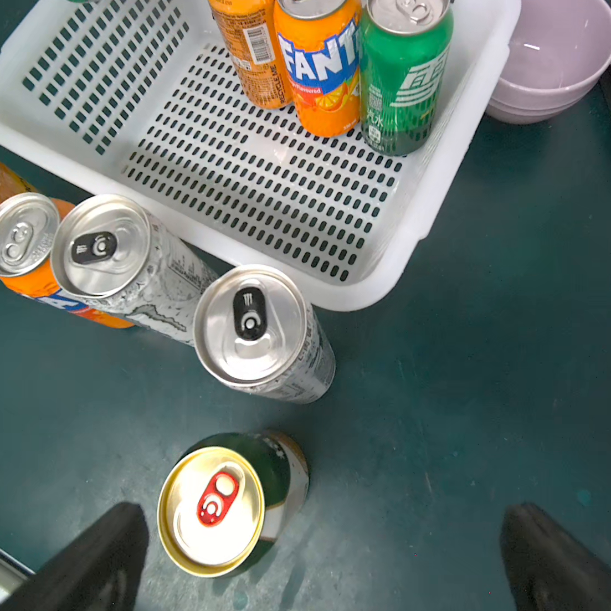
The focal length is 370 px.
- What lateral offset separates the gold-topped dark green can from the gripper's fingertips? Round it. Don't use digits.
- two inches left
